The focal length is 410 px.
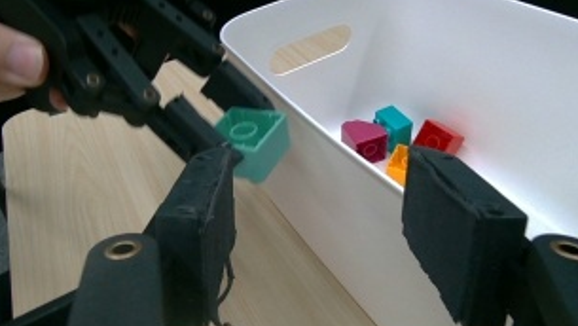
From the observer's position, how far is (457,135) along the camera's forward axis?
34.6cm

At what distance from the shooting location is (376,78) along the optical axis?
1.294ft

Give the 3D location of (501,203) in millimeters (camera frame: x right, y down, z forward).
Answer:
(37, 7, 73)

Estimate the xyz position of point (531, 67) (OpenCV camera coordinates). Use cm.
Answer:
(16.8, -6.6, 28.3)

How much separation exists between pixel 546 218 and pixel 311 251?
0.583 ft

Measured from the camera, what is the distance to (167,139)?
180 millimetres

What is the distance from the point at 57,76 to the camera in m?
0.165

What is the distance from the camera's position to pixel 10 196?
1.283 feet

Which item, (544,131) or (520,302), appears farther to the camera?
(544,131)

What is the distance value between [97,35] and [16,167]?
0.328 meters

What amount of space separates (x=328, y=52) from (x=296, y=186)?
32.6cm

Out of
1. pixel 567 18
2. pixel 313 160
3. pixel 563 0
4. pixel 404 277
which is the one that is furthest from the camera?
pixel 563 0

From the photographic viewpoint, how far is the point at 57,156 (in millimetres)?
428

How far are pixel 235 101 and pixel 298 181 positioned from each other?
74 mm

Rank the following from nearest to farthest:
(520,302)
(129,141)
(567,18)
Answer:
(520,302), (567,18), (129,141)

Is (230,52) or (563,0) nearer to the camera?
(230,52)

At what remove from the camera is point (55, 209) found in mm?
373

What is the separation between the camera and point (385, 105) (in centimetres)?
40.5

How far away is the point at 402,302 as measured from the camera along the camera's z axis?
213 millimetres

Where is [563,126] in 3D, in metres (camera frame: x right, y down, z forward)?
(0.187, -0.025, 0.280)

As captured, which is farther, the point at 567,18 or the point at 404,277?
the point at 567,18

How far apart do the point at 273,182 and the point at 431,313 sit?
151 mm

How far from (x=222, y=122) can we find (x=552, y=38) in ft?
0.721
